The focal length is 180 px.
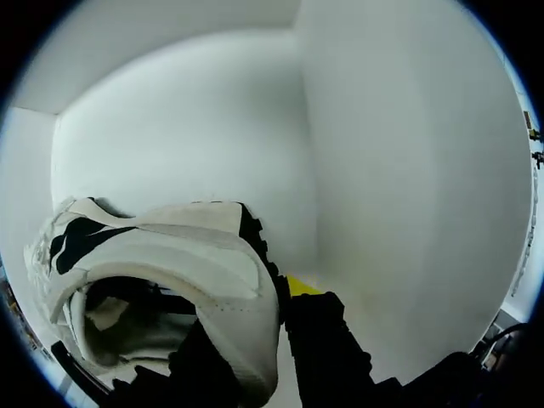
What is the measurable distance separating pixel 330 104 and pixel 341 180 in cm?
5.0

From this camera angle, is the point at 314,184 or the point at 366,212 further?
the point at 314,184

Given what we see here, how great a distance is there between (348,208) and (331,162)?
33mm

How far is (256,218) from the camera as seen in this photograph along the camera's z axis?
13.9cm

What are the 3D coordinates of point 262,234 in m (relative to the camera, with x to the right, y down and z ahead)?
(-0.007, 0.021, 0.142)

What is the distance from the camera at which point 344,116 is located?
0.08 metres

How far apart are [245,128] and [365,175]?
9.5cm

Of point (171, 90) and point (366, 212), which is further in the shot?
point (171, 90)

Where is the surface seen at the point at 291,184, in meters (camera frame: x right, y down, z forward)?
(0.016, -0.018, 0.138)

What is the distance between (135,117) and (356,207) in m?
0.19

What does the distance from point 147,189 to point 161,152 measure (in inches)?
1.32

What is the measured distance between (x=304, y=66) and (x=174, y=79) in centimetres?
11.7

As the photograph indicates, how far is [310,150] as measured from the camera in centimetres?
13.5

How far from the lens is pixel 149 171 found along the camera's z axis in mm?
126

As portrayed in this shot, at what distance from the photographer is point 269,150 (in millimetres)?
133

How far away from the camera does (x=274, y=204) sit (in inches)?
5.47

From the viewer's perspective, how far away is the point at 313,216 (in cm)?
14.3

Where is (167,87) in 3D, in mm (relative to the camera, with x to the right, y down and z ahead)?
(-93, -109, 116)

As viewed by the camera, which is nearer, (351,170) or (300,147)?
(351,170)

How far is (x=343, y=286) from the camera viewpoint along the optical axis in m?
0.11

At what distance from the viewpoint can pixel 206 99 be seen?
12.2 centimetres
